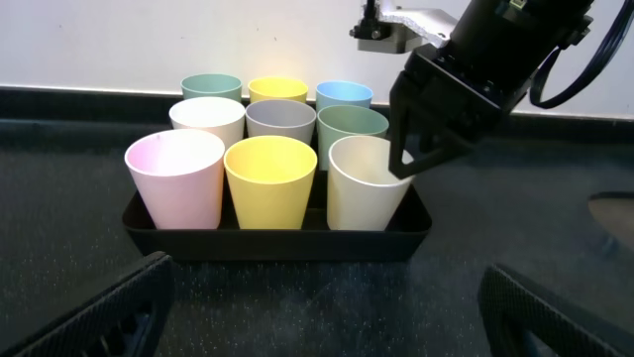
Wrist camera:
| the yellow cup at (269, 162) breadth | 6.3 cm |
